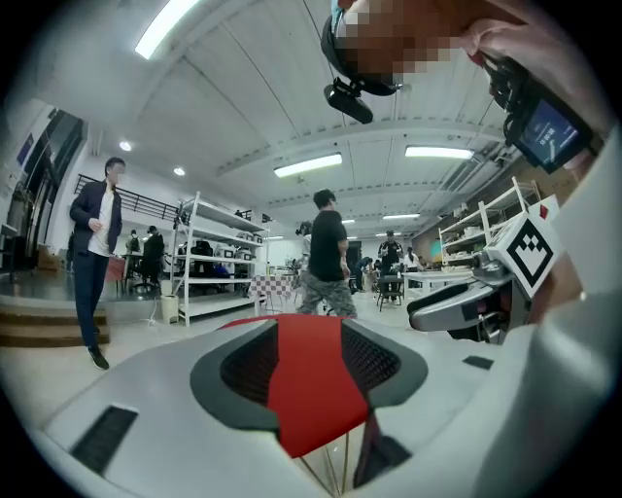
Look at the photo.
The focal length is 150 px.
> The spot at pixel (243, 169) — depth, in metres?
roughly 2.804 m
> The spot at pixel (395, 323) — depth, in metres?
roughly 2.085 m
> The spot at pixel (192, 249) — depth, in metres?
roughly 2.552 m
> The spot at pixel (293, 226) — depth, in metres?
roughly 5.837 m
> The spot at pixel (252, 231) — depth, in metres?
roughly 3.734 m
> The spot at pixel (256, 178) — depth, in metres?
roughly 3.173 m
